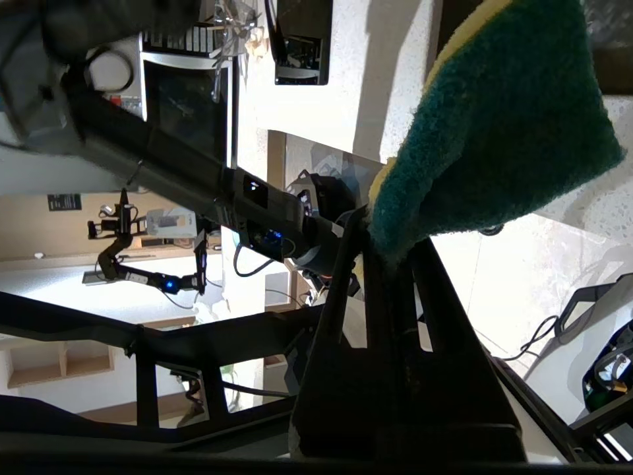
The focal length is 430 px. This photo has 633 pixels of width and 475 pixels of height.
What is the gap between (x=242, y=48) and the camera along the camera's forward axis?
1194 mm

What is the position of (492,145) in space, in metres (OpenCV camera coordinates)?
(0.045, -0.024, 0.106)

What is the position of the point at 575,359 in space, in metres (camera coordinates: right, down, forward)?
(0.615, 0.289, 0.966)

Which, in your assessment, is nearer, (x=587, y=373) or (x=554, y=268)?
(x=587, y=373)

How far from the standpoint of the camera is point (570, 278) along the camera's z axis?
122.7 centimetres

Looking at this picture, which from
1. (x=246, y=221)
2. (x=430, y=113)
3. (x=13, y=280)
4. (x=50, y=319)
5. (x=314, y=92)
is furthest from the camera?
(x=13, y=280)

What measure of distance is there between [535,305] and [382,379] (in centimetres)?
146.4

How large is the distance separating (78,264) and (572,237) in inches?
130.27

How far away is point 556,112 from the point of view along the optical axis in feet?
0.34

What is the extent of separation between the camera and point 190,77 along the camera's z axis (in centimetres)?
130.1

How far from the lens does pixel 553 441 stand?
402 mm

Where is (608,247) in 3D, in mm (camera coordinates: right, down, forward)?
(805, 28, 1114)

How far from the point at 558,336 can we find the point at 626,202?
861 millimetres

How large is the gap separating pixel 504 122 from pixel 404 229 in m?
0.04

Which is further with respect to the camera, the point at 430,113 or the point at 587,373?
the point at 587,373

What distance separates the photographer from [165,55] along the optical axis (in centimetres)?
122.4

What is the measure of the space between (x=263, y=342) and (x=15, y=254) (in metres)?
3.51

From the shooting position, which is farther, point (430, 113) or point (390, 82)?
point (390, 82)

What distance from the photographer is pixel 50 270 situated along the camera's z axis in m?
3.23

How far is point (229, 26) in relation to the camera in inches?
45.56

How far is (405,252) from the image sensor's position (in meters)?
0.11

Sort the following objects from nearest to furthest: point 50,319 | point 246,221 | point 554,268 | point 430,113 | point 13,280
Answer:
point 430,113 < point 50,319 < point 246,221 < point 554,268 < point 13,280

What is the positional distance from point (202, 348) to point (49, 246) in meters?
3.43
